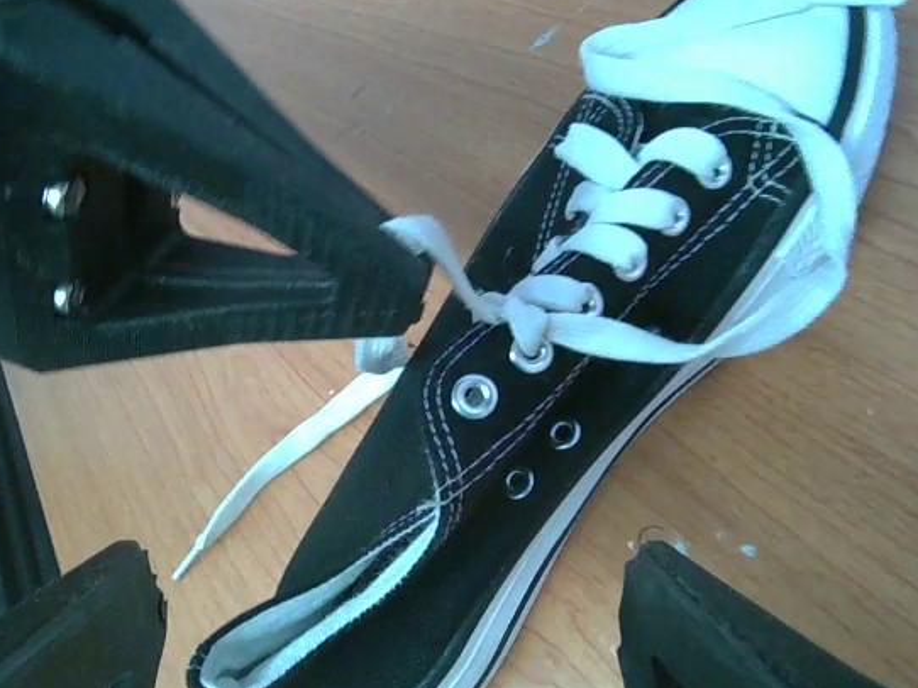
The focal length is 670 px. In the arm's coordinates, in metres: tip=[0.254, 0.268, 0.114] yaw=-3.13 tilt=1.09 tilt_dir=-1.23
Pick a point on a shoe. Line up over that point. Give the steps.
Shoe: at (671, 238)
Spot straight below the gripper: (600, 651)
Error right in the image ≈ 0.044 m
Error up in the image ≈ 0.084 m
Image right, in the arm's axes = (cos(yaw), sin(yaw)) = (cos(-3.13), sin(-3.13)) = (-1.000, -0.012)
Image up, in the arm's axes = (-sin(yaw), cos(yaw)) = (0.012, -1.000)
Move = error right * image right + error up * image up = 0.044 * (-1.000, -0.012) + 0.084 * (0.012, -1.000) = (-0.043, -0.085) m
Target = tip + move = (0.254, 0.268) + (-0.043, -0.085) = (0.211, 0.183) m
Length of the move = sqrt((-0.043)^2 + (-0.085)^2) = 0.095 m
Lined up before moving (within 0.02 m)? 0.095 >= 0.02, so no
